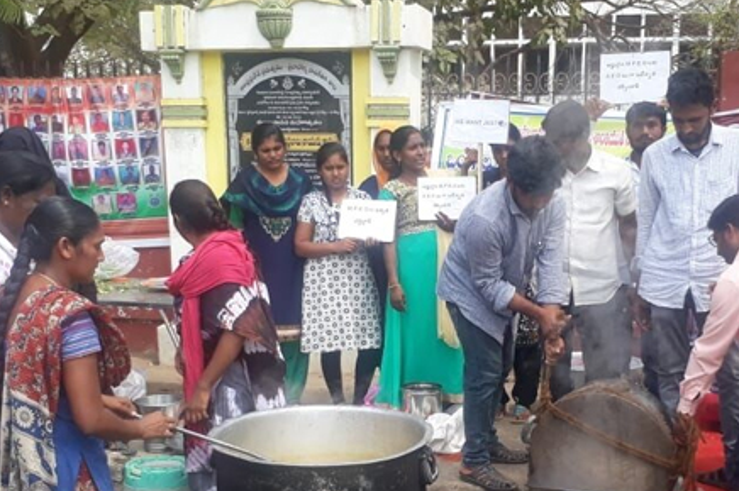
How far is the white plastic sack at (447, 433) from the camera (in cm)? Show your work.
Edges: (455, 407), (454, 454)
Physical size ~ 28.6 cm
Size in pixels = sqrt((455 - 454)**2 + (454 - 407)**2) = 47 px
Focal length ~ 950 px
Distance from the camera = focal length * physical size / size in pixels = 950 * 28.6 / 47 = 578.1 cm
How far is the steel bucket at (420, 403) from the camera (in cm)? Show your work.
Edges: (402, 401), (443, 401)
Physical size ~ 26.1 cm
Size in pixels = 443 - 402 = 41 px
Distance from the camera = focal length * physical size / size in pixels = 950 * 26.1 / 41 = 604.8 cm
